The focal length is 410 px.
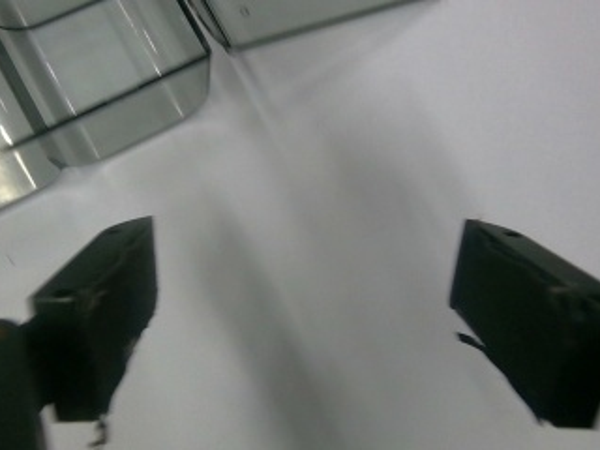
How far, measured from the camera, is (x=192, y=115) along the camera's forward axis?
163 millimetres

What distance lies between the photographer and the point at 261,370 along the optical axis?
16.0 centimetres

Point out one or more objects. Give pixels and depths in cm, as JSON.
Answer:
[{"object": "box", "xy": [53, 92], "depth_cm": 15.1}]

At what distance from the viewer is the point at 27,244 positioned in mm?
144

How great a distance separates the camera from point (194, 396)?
0.505 feet

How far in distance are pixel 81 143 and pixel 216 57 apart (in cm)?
6.7

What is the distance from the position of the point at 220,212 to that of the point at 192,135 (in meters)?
0.03

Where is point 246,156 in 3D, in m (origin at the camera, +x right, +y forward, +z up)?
(-0.022, 0.167, 0.028)

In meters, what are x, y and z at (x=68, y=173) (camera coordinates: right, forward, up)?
(-0.090, 0.150, 0.020)

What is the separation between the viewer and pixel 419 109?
0.19 metres

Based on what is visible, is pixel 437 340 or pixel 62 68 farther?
pixel 437 340

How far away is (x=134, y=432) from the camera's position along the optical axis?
0.15 metres

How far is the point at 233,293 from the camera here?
0.16 meters

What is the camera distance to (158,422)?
0.492 feet

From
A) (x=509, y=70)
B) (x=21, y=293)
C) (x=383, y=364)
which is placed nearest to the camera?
(x=21, y=293)

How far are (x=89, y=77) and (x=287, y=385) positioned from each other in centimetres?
14.6

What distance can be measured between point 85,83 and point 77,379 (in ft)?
0.43

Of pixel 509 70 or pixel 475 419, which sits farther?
pixel 509 70
